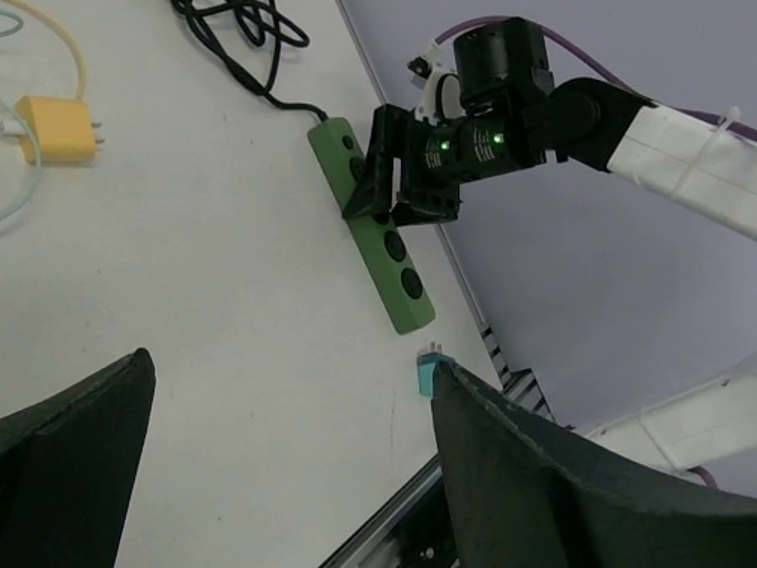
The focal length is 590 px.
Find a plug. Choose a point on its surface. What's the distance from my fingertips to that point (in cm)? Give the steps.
Where the fingertips would meet: at (291, 369), depth ≈ 14.9 cm
Plug: at (68, 138), depth ≈ 41.5 cm
Forward = object depth - fingertip depth = 41.5 - 14.9 = 26.6 cm
Right of the fingertips ≈ -16.9 cm
Down from the fingertips ≈ -13.2 cm
Total distance = √(forward² + right² + down²) = √(26.6² + (-16.9)² + (-13.2)²) = 34.2 cm
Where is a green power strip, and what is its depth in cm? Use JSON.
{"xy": [335, 146], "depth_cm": 64.0}
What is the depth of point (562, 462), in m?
0.083
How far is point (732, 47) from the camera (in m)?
0.605
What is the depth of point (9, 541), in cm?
8.2
